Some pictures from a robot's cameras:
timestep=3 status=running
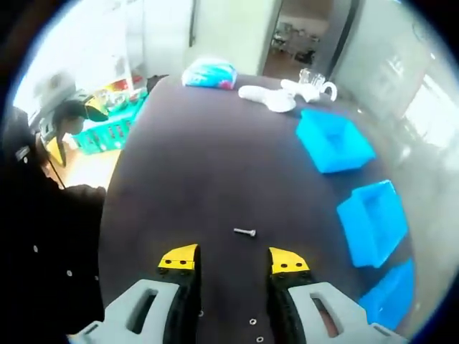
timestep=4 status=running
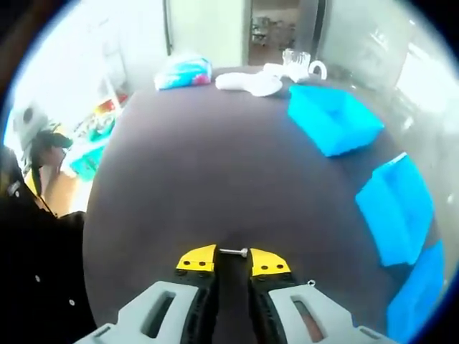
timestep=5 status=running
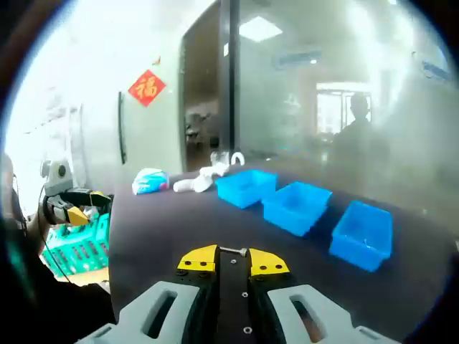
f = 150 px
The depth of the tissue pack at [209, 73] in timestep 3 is 12.6 inches.
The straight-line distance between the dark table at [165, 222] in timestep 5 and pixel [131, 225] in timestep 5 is 3.8 inches.
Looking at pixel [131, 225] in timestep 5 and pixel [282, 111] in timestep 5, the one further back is pixel [282, 111] in timestep 5.
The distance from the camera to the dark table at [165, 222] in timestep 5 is 12.8 inches.
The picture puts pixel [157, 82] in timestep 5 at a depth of 48.7 inches.
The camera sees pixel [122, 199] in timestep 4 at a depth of 5.7 inches.
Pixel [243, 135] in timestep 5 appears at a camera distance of 33.7 inches.
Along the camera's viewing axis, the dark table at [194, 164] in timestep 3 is 8.3 inches out.
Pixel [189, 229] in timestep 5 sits 12.1 inches from the camera.
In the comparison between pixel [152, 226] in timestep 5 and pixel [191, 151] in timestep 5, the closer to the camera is pixel [152, 226] in timestep 5.
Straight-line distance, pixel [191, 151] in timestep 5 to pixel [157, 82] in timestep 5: 36.5 inches.
